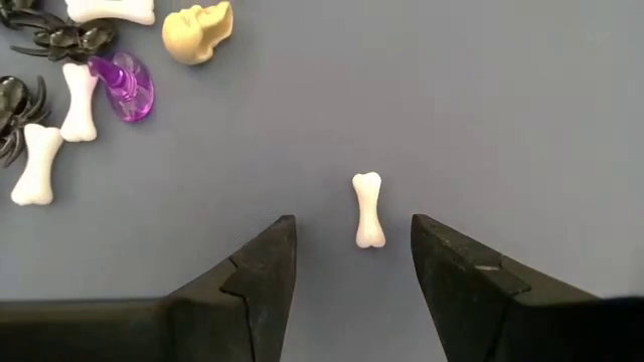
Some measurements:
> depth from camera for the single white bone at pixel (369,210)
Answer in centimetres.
11.0 cm.
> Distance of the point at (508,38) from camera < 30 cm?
Yes.
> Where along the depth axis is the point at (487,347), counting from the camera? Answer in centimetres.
6.5 cm.
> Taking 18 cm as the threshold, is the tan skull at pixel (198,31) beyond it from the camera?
No.
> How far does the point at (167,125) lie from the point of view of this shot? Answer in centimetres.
10.8 cm.
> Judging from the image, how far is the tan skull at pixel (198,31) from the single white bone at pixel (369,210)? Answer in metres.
0.078 m.
